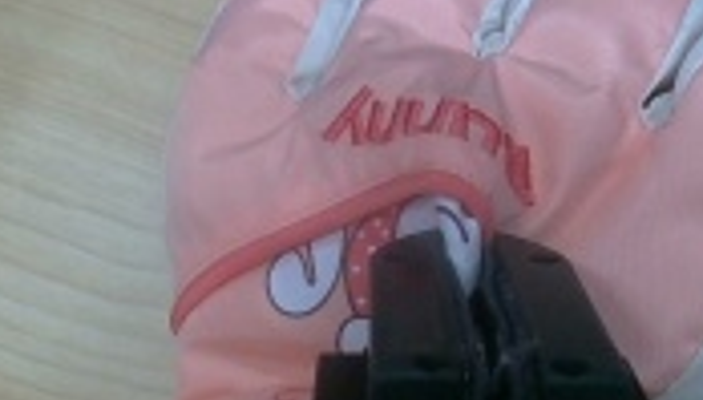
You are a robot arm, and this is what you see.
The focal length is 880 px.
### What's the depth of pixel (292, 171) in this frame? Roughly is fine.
12cm

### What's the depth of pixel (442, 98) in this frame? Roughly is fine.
12cm

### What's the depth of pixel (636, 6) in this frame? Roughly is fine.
12cm

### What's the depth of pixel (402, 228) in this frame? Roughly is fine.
11cm

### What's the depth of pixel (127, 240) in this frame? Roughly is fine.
21cm

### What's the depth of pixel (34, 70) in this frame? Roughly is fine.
24cm

